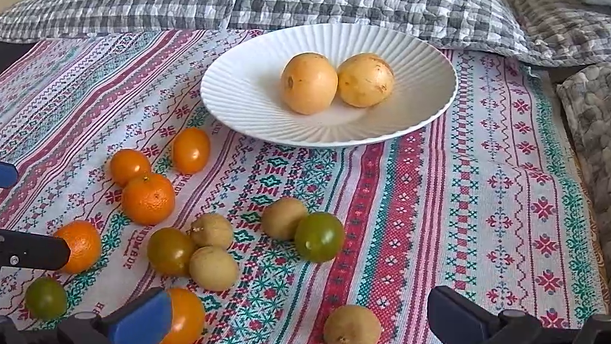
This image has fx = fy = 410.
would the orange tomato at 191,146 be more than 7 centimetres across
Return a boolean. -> False
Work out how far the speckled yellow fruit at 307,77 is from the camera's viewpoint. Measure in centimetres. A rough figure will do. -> 31
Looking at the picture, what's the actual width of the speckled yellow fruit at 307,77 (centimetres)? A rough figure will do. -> 5
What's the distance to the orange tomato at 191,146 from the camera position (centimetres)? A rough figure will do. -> 30
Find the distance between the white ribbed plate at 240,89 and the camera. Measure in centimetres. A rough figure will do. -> 34
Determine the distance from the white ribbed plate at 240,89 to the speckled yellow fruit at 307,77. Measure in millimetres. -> 64
